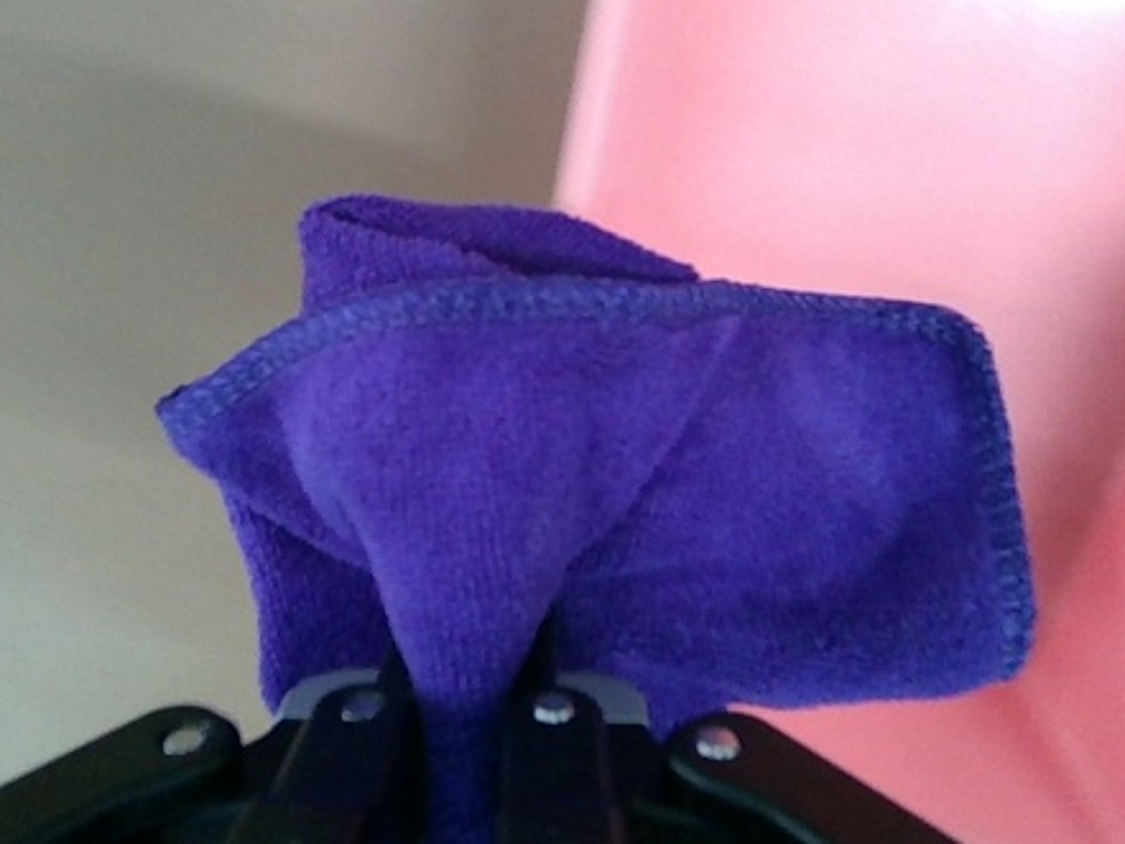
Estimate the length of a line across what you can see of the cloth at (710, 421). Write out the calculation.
Real size ≈ 12.0 cm
Opposite edges: (256, 598), (967, 322)
Size in the image = √((967 - 256)² + (598 - 322)²) = 763 px
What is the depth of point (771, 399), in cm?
15.0
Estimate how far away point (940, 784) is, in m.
0.359
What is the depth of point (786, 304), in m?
0.151
